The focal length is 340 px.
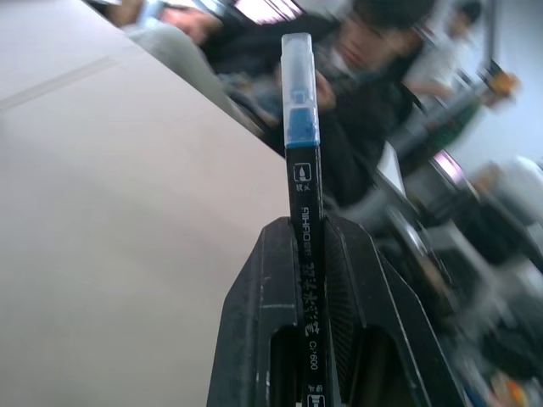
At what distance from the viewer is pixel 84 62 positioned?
410 mm

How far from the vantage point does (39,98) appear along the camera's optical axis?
1.054 feet

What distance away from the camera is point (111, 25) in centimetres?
51.8

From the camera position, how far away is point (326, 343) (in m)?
0.08

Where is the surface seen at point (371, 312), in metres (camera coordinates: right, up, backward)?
(0.018, -0.020, -0.061)

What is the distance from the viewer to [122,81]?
43.7cm

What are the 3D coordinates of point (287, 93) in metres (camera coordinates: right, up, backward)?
(0.004, 0.033, -0.097)

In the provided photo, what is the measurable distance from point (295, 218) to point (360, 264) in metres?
0.02

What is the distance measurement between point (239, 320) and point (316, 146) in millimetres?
50

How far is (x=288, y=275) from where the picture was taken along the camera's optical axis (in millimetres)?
69

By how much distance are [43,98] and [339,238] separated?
361mm

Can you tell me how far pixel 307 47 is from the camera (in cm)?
9.8

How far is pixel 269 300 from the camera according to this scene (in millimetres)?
63

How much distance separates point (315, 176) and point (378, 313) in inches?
1.56

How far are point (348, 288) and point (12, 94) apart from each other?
0.37 metres

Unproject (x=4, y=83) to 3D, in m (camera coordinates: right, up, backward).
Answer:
(-0.247, 0.113, -0.305)

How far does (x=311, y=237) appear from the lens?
8.7 cm

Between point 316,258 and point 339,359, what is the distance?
2.6 cm
